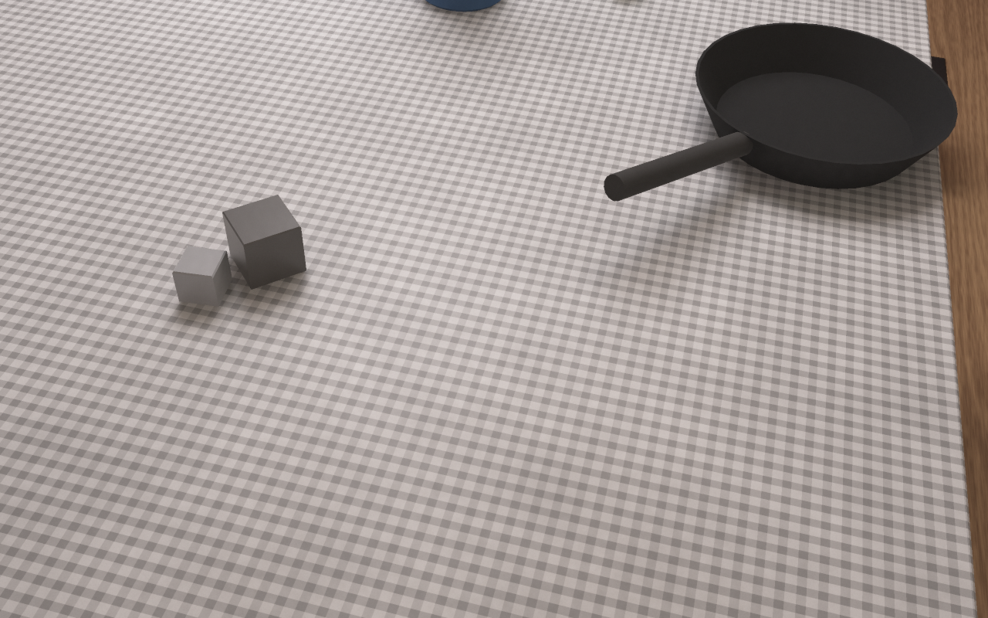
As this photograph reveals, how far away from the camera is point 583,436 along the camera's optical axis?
71.9 centimetres

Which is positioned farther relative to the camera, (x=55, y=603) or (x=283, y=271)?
(x=283, y=271)

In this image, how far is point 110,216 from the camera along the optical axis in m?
0.871

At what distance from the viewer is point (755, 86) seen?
1.041 m

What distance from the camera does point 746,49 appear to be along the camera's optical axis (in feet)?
3.428

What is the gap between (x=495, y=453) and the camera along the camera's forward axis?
2.319ft

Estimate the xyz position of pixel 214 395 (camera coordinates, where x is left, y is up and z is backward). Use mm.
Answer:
(198, -62, -735)

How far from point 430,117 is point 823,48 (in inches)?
16.11

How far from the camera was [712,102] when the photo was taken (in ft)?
3.282

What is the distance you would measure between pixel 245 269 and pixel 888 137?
61.0 cm

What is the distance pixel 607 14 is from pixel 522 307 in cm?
47.8

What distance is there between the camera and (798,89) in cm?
104.0

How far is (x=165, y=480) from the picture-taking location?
2.236 ft

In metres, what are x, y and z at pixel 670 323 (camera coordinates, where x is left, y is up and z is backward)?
(-0.136, -0.011, -0.802)

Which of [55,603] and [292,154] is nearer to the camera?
[55,603]

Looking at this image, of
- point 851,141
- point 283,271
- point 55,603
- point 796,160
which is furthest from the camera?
point 851,141

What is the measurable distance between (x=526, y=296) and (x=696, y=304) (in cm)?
13.5
